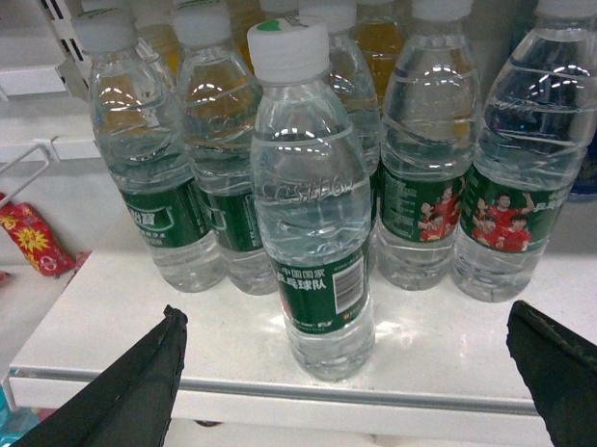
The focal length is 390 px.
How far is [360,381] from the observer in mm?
272

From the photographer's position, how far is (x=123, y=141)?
0.258m

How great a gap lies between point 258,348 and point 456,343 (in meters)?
0.152

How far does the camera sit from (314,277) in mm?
195

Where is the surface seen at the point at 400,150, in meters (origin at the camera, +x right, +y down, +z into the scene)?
(0.066, -0.046, 0.246)

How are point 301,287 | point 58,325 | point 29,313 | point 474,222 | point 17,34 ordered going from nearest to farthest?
point 301,287, point 474,222, point 58,325, point 17,34, point 29,313

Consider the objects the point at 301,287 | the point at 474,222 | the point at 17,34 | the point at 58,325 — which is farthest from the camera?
the point at 17,34

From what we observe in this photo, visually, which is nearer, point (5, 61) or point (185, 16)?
point (185, 16)

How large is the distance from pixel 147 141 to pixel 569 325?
1.100 ft

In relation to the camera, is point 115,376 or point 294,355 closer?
point 115,376

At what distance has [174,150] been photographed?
0.874ft

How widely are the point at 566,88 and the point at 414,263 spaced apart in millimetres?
155

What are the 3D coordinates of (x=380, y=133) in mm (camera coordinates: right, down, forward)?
(54, -59, 253)

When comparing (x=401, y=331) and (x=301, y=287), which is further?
(x=401, y=331)

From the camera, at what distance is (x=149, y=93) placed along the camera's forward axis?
0.834 feet

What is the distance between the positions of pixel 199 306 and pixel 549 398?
0.965 ft

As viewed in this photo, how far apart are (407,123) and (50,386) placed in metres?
0.336

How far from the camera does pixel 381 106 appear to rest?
25.6cm

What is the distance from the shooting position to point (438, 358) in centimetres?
27.7

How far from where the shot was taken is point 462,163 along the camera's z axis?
0.800ft

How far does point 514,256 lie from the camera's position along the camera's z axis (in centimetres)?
26.7

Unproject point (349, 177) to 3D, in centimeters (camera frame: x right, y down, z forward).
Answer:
(2.4, -2.1, 17.6)

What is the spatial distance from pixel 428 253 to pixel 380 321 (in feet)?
0.220
